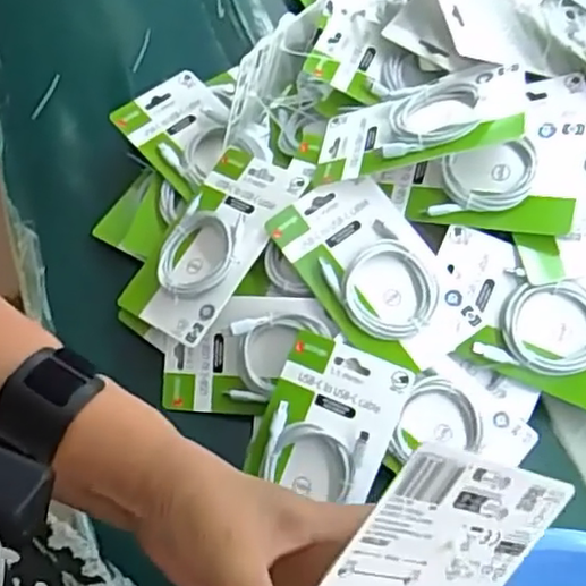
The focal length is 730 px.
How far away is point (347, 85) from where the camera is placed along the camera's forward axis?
2.280 ft

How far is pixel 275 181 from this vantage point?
0.671 metres

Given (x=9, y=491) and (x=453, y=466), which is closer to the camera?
(x=453, y=466)

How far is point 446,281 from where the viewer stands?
0.615 meters

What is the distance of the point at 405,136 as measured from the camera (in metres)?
0.610

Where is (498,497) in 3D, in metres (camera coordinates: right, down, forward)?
(0.080, 0.080, 0.281)

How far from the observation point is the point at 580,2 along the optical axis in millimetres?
738

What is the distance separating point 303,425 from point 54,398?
0.278 metres

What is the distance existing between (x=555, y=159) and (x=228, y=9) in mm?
475

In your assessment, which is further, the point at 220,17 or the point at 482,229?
the point at 220,17

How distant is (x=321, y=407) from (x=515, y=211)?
0.739 feet

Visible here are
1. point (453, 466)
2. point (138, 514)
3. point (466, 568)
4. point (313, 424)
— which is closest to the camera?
point (453, 466)

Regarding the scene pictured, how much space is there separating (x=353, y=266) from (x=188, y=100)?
0.267 meters

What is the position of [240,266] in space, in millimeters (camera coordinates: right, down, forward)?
(-45, -22, 636)

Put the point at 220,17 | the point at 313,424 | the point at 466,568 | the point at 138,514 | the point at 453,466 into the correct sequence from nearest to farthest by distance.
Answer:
the point at 453,466
the point at 466,568
the point at 138,514
the point at 313,424
the point at 220,17

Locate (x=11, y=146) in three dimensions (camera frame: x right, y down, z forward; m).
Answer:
(-0.293, -0.152, 0.778)

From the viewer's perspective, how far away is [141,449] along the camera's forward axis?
333mm

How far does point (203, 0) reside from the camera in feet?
3.010

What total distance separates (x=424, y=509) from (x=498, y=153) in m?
0.422

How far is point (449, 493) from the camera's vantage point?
26.6cm

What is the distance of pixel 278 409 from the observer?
584 millimetres

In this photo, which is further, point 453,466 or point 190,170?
point 190,170

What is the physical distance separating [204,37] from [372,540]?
739 millimetres
